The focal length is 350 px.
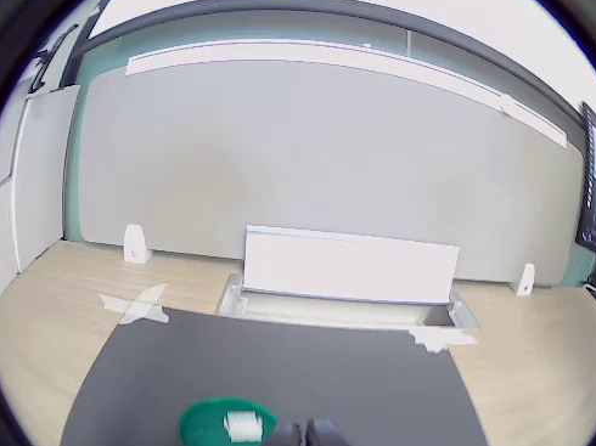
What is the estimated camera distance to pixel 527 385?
0.27 metres

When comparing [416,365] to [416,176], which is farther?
[416,176]

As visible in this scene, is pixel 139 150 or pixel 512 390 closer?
pixel 512 390

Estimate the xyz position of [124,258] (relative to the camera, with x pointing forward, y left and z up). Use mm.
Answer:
(497, 290, -52)

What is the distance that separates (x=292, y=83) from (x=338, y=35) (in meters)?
0.12

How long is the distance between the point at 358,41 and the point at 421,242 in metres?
0.33

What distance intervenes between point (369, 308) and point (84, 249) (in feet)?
1.68

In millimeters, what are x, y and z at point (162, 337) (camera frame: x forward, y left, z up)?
(330, 150, -121)

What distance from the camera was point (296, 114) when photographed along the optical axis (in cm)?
45.1

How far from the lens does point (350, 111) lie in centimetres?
44.6

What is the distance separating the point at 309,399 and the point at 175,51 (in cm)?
49.4

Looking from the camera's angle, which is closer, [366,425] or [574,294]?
[366,425]

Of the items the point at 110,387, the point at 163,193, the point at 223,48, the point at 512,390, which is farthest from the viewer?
the point at 163,193

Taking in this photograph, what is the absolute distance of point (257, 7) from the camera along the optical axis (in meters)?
0.40

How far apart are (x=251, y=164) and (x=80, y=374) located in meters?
0.37

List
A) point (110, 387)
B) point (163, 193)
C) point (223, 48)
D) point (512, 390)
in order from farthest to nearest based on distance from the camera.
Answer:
1. point (163, 193)
2. point (223, 48)
3. point (512, 390)
4. point (110, 387)

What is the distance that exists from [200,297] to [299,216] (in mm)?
181

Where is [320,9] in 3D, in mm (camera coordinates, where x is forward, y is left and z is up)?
(403, -28, 334)

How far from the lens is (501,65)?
0.41m

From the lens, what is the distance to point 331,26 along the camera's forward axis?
430 millimetres

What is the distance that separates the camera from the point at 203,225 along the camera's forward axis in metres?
0.51

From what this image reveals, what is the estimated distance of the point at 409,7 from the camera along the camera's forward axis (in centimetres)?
35.9

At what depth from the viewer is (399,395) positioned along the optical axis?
282mm
